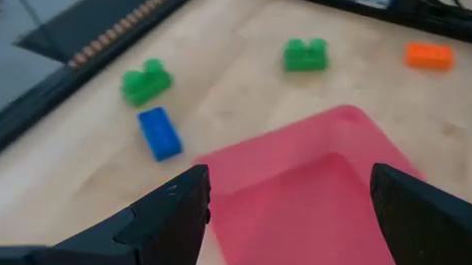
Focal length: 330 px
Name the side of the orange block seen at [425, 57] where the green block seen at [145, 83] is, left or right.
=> left
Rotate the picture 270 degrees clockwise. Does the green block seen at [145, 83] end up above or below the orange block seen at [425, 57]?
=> below
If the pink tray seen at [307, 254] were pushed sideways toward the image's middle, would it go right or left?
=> left
